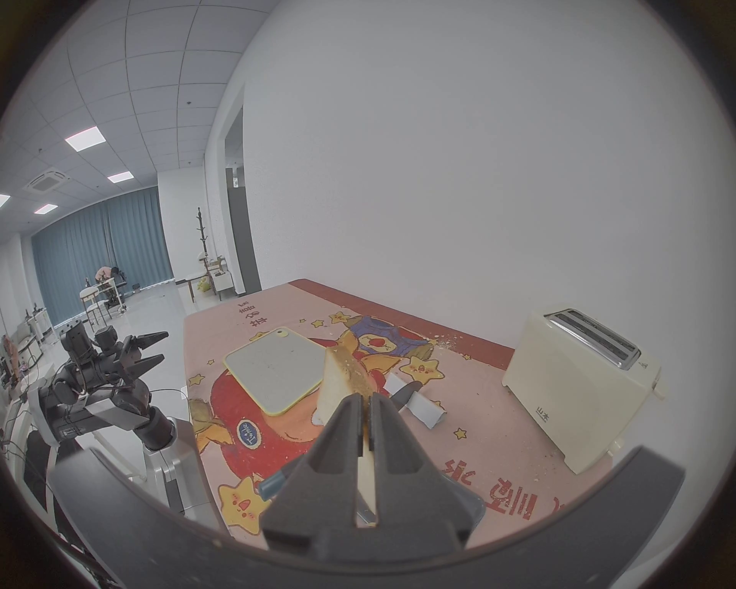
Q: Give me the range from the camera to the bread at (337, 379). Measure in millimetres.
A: 105 mm
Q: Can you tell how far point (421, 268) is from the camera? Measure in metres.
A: 0.533 m
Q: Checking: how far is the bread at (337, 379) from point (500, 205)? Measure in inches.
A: 17.7 in
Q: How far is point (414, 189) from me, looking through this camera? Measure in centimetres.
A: 47.4 cm
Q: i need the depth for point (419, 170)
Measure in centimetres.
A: 44.6 cm
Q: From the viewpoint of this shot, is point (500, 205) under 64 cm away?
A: yes
